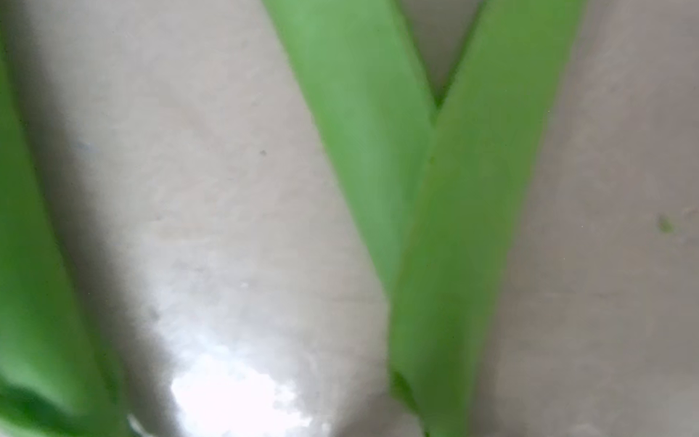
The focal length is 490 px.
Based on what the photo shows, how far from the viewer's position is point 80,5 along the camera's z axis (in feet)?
0.273

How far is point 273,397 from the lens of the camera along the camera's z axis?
0.098 meters

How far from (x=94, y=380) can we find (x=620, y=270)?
0.093m

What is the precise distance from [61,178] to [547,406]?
0.095 meters

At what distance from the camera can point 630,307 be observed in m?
0.082

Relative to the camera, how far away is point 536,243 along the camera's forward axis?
0.082m

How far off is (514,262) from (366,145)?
0.111ft

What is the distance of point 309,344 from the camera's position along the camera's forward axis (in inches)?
3.68

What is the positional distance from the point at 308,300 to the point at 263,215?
0.65 inches

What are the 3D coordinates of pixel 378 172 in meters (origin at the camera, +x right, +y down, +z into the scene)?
(0.005, -0.006, 0.072)

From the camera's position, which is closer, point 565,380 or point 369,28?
point 369,28

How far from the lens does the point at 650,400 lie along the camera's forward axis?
86mm

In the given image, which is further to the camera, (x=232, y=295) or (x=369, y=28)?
(x=232, y=295)

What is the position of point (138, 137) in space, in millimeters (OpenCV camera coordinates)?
(-34, -13, 88)

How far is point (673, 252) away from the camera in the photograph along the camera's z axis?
0.257 feet

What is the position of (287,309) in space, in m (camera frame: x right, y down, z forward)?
(-0.010, 0.015, 0.092)

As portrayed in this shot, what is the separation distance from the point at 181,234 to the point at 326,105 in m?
0.037

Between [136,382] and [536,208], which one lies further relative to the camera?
[136,382]

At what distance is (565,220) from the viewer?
0.080 metres

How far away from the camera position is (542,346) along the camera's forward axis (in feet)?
0.284

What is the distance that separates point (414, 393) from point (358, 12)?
5.5cm
